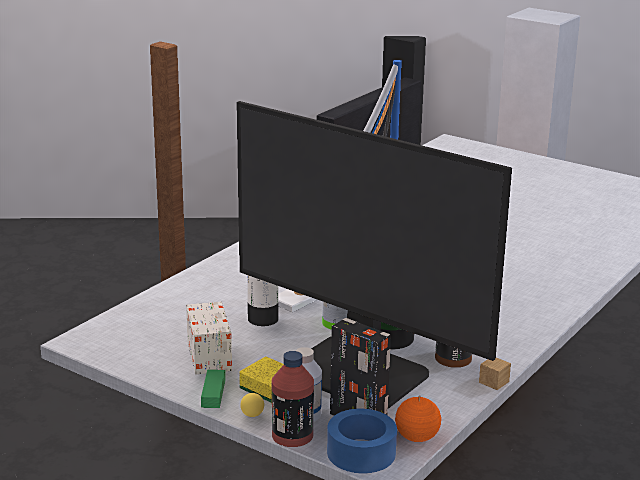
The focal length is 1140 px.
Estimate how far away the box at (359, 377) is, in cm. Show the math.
Physical span: about 14.1 cm
Endpoints: (359, 408), (361, 324)
Span in the image = sqrt((361 - 359)^2 + (408 - 324)^2) = 84 px
Distance = focal length * physical span / span in the image = 1140 * 14.1 / 84 = 191.4 cm
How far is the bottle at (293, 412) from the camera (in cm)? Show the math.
Physical span: about 15.6 cm
Endpoints: (293, 351), (293, 446)
Span in the image = 446 - 351 = 95 px
Distance = focal length * physical span / span in the image = 1140 * 15.6 / 95 = 187.2 cm
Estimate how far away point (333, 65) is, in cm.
435.5
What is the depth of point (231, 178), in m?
4.526
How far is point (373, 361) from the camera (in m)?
1.813
